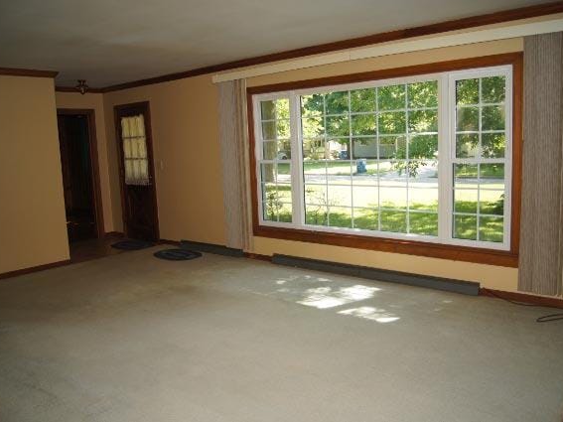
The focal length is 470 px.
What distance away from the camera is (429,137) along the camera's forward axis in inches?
300

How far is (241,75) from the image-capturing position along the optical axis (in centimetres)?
607

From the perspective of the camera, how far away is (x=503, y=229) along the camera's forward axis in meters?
4.37

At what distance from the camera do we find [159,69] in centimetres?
647

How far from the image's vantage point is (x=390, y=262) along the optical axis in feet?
16.8

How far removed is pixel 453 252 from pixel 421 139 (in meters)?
3.42

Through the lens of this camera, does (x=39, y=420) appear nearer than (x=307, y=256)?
Yes

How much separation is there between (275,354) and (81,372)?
4.45 feet

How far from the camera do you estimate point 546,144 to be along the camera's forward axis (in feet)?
13.0

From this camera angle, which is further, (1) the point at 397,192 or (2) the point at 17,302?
(1) the point at 397,192

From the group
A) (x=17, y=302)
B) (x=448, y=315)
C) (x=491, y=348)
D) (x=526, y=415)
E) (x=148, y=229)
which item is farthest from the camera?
(x=148, y=229)

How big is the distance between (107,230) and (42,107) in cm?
283

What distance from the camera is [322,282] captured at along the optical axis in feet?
16.8

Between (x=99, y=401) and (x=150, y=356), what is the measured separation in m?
0.61

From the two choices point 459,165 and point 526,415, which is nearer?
point 526,415

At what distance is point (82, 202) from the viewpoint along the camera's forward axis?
9996mm

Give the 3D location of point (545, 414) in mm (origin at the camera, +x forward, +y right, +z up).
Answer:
(2530, 1439, -1109)

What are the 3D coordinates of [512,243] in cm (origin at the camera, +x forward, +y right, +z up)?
(428, 213, -30)

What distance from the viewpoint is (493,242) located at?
14.6 feet

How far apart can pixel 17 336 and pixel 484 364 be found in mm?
3713

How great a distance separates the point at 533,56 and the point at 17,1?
406 centimetres

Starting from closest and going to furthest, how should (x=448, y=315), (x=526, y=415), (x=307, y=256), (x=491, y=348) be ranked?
1. (x=526, y=415)
2. (x=491, y=348)
3. (x=448, y=315)
4. (x=307, y=256)

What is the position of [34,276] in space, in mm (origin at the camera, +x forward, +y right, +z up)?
(5967, -3136, -831)
